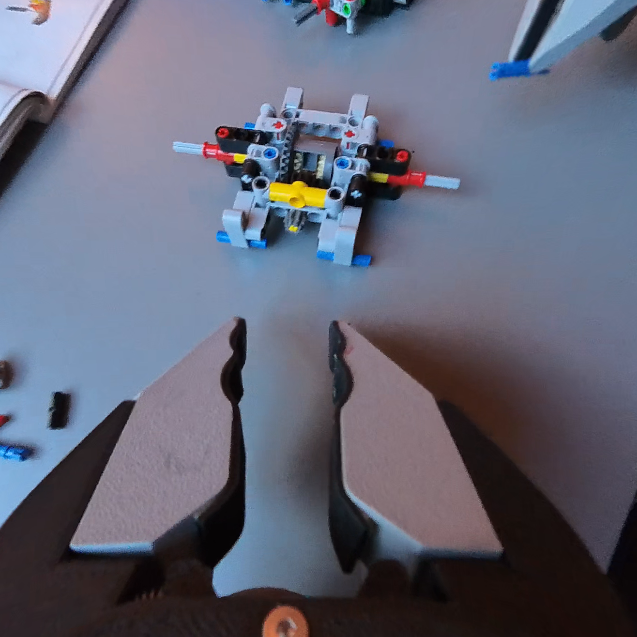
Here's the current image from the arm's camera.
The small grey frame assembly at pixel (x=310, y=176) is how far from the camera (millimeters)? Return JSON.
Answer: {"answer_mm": 178}
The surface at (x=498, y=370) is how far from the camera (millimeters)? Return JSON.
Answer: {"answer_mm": 161}
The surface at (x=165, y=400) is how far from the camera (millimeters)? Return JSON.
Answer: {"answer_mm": 89}
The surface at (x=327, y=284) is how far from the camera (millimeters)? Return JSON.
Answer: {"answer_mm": 180}
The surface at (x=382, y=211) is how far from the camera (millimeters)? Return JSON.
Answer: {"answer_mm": 196}
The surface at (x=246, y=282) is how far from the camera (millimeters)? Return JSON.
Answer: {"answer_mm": 182}
